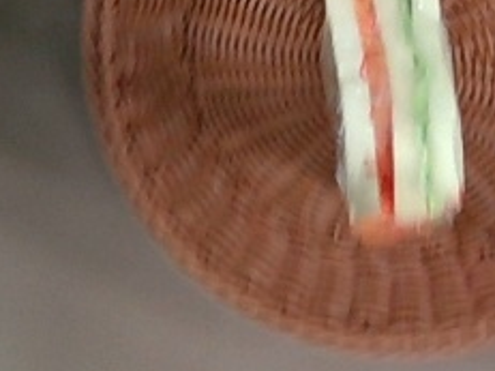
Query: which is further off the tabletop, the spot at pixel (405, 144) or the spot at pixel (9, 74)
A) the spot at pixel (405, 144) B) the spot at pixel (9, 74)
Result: A
